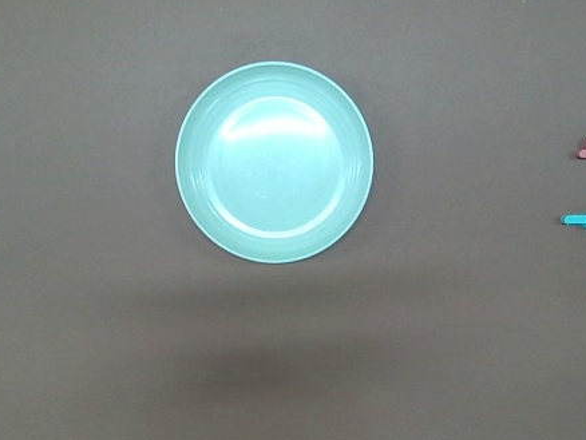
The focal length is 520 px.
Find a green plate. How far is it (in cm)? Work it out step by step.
Pixel: (274, 157)
Endpoints: (204, 92), (344, 232)
Apparent size = √((344 − 204)² + (232 − 92)²) = 198 px
Actual size ≈ 19.6 cm
Distance from the camera = focal length × actual size / apparent size = 520 × 19.6 / 198 = 51.5 cm
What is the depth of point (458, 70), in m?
0.525
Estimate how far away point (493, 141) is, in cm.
53.8
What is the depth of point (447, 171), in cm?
54.4
